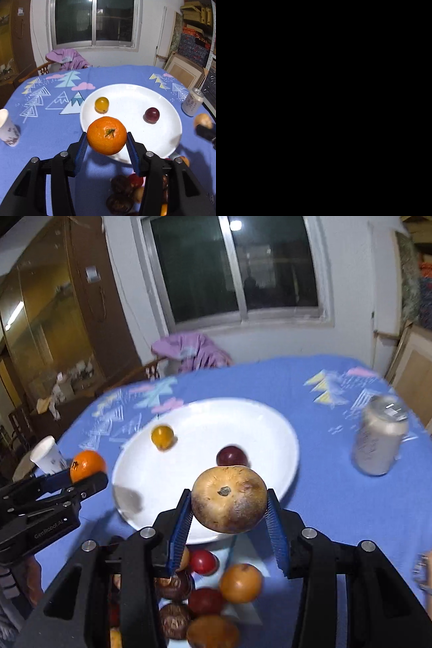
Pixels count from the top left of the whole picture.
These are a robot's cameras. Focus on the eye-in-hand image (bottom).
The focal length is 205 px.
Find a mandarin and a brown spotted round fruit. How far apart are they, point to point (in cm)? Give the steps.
Mandarin: at (86, 465), depth ≈ 16.5 cm
Brown spotted round fruit: at (228, 499), depth ≈ 10.4 cm
Difference across the image ≈ 14.0 cm
Depth difference = 16.5 - 10.4 = 6.1 cm
Straight-line distance = sqrt(difference across the image^2 + depth difference^2) = sqrt(14.0^2 + 6.1^2) = 15.3 cm
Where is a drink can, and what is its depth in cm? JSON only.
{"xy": [377, 442], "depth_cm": 18.9}
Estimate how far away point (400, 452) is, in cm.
22.5
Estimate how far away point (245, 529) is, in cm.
10.4
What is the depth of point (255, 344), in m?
1.217
